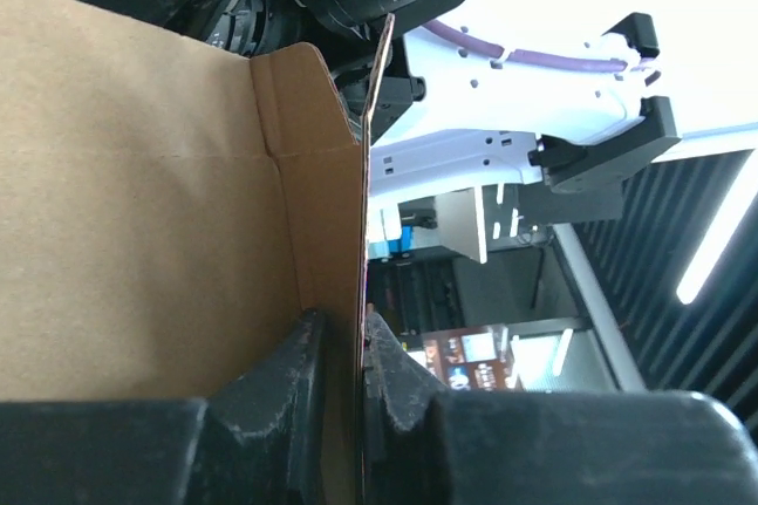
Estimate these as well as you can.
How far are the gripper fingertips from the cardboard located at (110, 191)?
73 mm
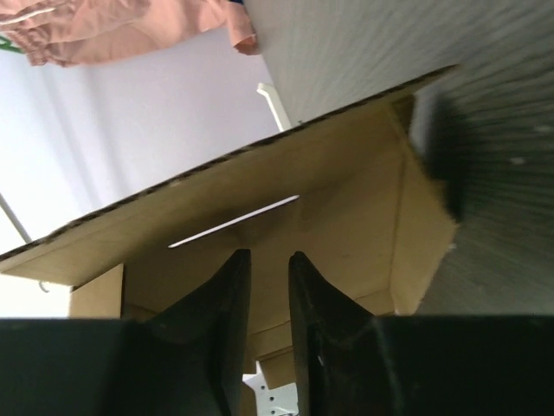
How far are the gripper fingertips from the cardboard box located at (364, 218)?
41 mm
